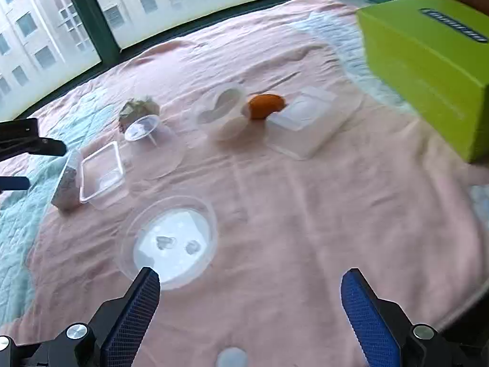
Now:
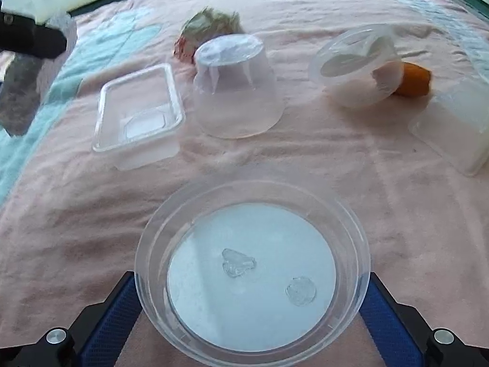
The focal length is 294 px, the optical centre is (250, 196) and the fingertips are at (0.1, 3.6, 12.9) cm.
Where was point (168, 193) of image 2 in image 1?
[125, 216]
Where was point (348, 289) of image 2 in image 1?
[209, 242]
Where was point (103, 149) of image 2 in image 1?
[86, 199]
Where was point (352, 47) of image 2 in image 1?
[206, 105]
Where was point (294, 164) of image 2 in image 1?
[188, 184]
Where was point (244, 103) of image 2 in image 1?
[160, 155]
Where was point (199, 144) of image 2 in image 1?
[139, 185]
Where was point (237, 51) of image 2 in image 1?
[144, 128]
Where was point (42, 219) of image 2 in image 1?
[59, 247]
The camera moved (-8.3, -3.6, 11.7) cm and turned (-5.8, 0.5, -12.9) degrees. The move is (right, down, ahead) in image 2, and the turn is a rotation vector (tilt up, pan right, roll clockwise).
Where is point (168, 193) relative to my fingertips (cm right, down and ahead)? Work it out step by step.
Match in image 1: (125, 216)
Lens distortion: too large to triangulate
Estimated depth ≈ 16.1 cm
Right of the camera = (x − centre x) × depth / focal length = (168 − 250) × 16.1 / 294 = -4.5 cm
Down from the camera = (y − centre y) × depth / focal length = (193 − 196) × 16.1 / 294 = -0.2 cm
Offset = (right, down, depth) − fingertips = (-4.5, -0.2, 16.1) − (0.1, 3.6, 12.9) = (-4.6, -3.8, 3.2) cm
Would closing now pinch that exact spot? no
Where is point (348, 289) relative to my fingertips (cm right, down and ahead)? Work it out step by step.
Match in image 1: (209, 242)
Lens distortion: noticeable, but triangulation still works here
Without the rotation = (209, 242) rotated by (5.8, -0.5, 12.9) degrees = (201, 202)
Shift in x = 201 − 348 = -147 px
Pixels from centre = 201 − 250 = -49 px
Depth = (focal length × move right − pixels from centre × move ahead) / shift = (294 × (-8.3) − (-49) × 11.7) / (-147) = (-2440.2 − (-573.3)) / (-147) = -1866.9 / (-147) = 12.7 cm
Right of the camera ≈ 4.6 cm
Down from the camera ≈ 4.4 cm
Offset = (right, down, depth) − fingertips = (4.6, 4.4, 12.7) − (0.1, 3.6, 12.9) = (4.5, 0.8, -0.2) cm
Would closing now pinch that exact spot? maybe
